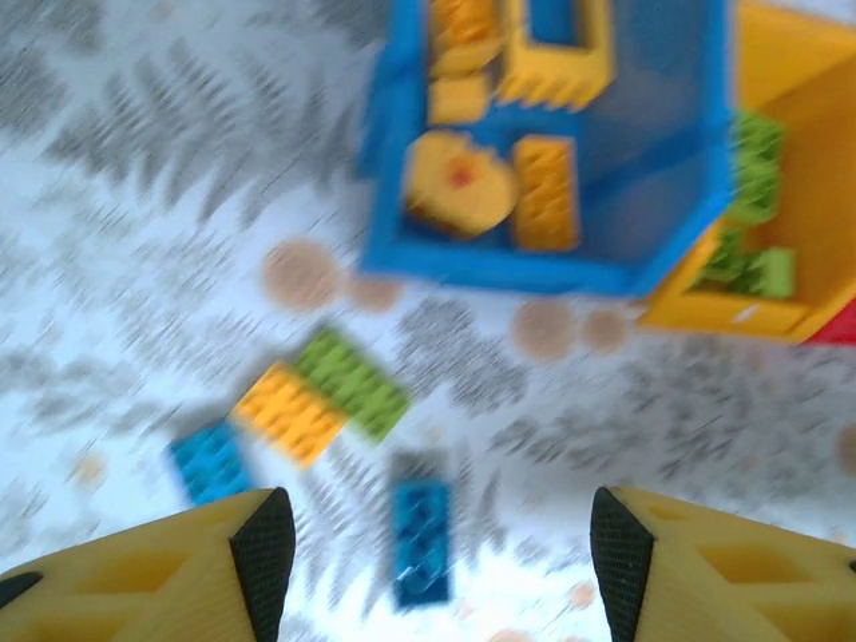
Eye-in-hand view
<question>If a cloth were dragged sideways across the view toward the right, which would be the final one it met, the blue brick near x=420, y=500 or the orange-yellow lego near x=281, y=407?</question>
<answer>The blue brick</answer>
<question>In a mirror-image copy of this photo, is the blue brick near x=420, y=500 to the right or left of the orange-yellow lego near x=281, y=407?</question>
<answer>Left</answer>
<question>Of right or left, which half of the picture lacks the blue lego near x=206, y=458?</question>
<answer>Right</answer>
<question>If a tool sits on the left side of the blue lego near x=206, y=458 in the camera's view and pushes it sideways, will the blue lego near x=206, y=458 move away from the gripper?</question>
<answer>No</answer>
